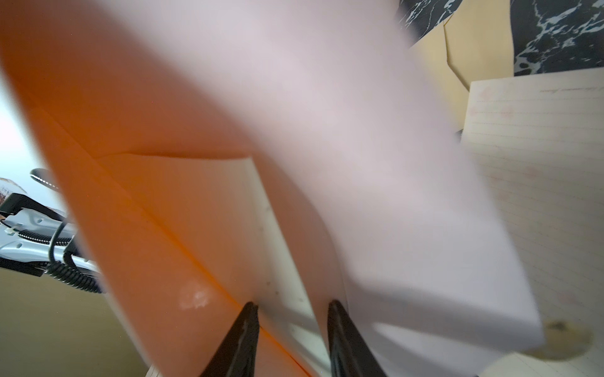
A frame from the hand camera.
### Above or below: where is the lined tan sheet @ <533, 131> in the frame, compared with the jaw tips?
above

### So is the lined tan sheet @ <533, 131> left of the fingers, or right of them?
right

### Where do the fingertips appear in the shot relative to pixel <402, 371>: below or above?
above

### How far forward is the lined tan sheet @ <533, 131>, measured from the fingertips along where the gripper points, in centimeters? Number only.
8.9

